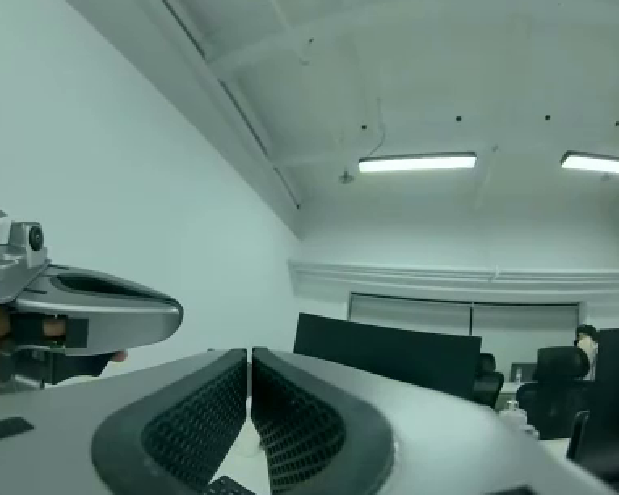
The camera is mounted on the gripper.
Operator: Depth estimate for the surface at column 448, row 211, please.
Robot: Approx. 11.3 ft.
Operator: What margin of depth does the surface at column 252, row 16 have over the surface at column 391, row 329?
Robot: Approx. 2.7 ft.
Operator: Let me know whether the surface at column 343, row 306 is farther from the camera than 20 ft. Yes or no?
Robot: No.
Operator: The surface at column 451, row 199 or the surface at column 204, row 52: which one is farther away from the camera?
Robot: The surface at column 451, row 199.
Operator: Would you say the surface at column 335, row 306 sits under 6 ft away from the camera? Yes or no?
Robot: No.
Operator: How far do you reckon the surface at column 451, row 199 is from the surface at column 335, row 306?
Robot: Approx. 7.7 ft.
